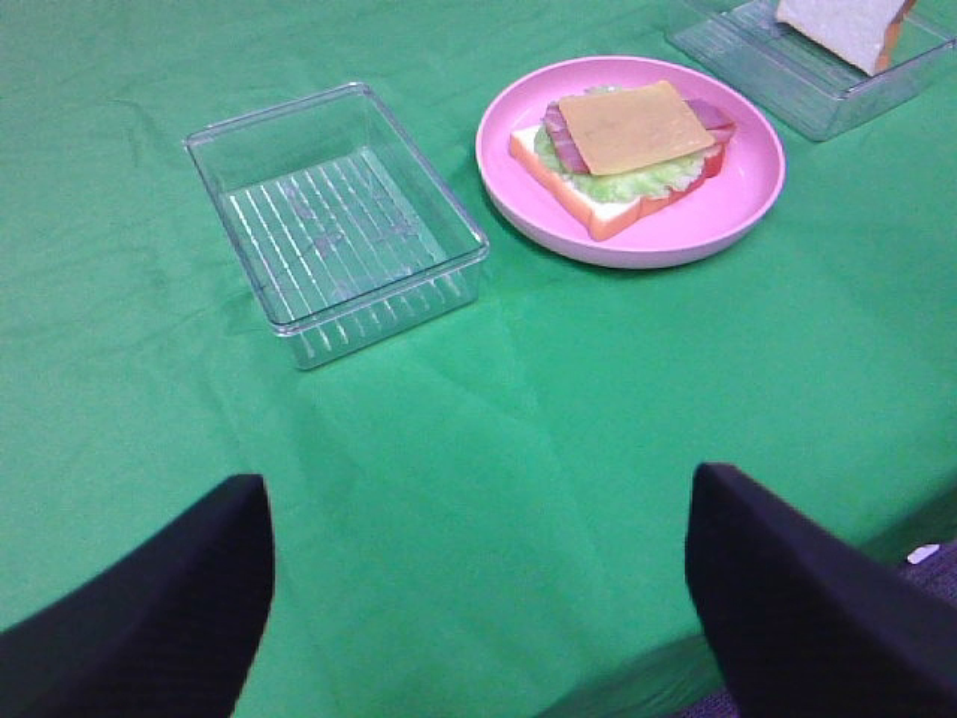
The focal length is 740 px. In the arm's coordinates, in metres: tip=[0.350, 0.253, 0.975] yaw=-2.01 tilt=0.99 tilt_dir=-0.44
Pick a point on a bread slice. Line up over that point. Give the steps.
Bread slice: at (603, 217)
Going straight down, the gripper lands: below the image
Gap right in the image ≈ 0.087 m
Gap up in the image ≈ 0.294 m
Image right, in the arm's axes = (cos(yaw), sin(yaw)) = (cos(-2.01), sin(-2.01)) = (-0.425, -0.905)
Image up, in the arm's axes = (-sin(yaw), cos(yaw)) = (0.905, -0.425)
Move = gap right × image right + gap up × image up = 0.087 × (-0.425, -0.905) + 0.294 × (0.905, -0.425) = (0.229, -0.204) m
Target = tip + move = (0.350, 0.253) + (0.229, -0.204) = (0.579, 0.049) m
Distance to move = √(0.229² + (-0.204)²) = 0.307 m
Lined up already (within 0.02 m)? 0.307 ≥ 0.02, so no
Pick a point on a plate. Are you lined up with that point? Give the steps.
Plate: at (715, 216)
Going straight down, the gripper lands: below the image
Gap right in the image ≈ 0.167 m
Gap up in the image ≈ 0.310 m
Image right, in the arm's axes = (cos(yaw), sin(yaw)) = (cos(-2.01), sin(-2.01)) = (-0.425, -0.905)
Image up, in the arm's axes = (-sin(yaw), cos(yaw)) = (0.905, -0.425)
Move = gap right × image right + gap up × image up = 0.167 × (-0.425, -0.905) + 0.310 × (0.905, -0.425) = (0.210, -0.283) m
Target = tip + move = (0.350, 0.253) + (0.210, -0.283) = (0.560, -0.030) m
Distance to move = √(0.210² + (-0.283)²) = 0.352 m
Lined up (within 0.02 m)? 0.352 ≥ 0.02, so no
